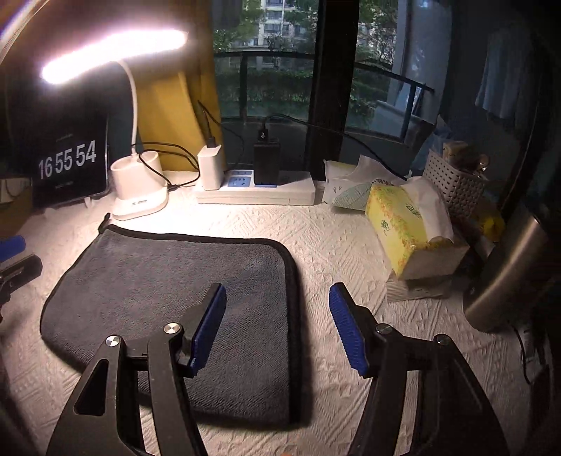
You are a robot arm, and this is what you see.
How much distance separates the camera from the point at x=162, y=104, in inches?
10.3 inches from the camera.
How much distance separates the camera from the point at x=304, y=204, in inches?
13.0 inches from the camera.
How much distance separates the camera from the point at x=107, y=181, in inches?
12.2 inches from the camera.
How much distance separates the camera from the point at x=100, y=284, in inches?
7.1 inches from the camera.
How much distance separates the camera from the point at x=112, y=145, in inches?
12.8 inches from the camera.
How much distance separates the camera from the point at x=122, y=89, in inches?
10.2 inches from the camera.
